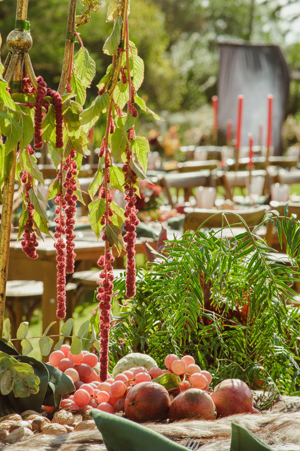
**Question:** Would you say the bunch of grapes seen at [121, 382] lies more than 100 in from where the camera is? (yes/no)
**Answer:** No

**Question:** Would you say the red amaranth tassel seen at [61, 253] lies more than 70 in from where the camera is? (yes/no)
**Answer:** No

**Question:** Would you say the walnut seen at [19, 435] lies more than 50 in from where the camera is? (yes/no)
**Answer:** No

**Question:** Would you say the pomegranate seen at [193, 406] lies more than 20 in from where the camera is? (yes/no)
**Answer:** Yes

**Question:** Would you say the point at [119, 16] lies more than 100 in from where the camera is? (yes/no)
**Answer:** No

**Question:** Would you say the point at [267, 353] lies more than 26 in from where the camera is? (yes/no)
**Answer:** Yes

